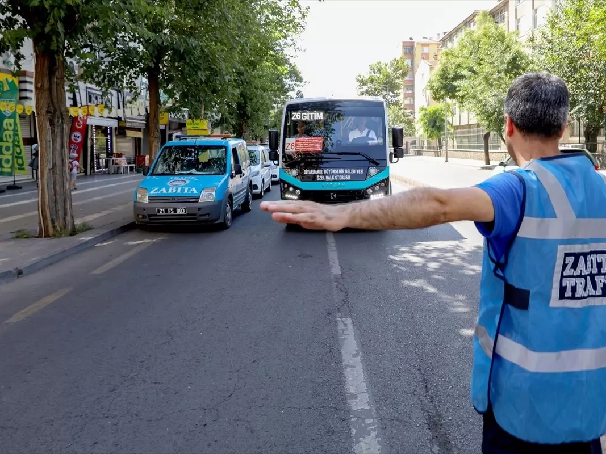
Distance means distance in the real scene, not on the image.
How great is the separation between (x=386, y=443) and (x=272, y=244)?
767 centimetres

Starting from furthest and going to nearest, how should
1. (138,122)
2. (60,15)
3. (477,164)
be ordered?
(477,164) > (138,122) > (60,15)

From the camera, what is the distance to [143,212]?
485 inches

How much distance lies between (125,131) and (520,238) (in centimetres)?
3907

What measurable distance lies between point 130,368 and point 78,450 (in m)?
1.33

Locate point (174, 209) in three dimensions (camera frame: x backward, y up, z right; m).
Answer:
(-12.15, 0.35, -2.51)

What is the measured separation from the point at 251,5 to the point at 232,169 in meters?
7.91

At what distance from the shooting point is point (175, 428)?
368 cm

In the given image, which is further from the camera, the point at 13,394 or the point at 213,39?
the point at 213,39

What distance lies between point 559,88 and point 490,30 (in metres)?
43.1

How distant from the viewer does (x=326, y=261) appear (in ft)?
30.3

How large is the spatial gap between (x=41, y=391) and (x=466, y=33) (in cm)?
4513

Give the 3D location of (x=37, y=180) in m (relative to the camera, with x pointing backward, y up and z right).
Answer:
(-11.65, 0.87, -4.95)

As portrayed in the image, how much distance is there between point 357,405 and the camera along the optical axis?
397cm

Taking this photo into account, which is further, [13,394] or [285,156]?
[285,156]

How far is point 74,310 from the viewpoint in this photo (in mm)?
6620

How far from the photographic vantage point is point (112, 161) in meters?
34.7

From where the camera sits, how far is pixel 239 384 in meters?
4.37

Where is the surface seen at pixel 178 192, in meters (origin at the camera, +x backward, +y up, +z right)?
(-12.21, 0.67, -2.43)

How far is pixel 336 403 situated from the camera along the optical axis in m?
4.01

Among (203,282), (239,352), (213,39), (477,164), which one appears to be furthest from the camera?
(477,164)

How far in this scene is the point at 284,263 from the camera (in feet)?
30.1

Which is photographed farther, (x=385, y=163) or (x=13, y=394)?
(x=385, y=163)
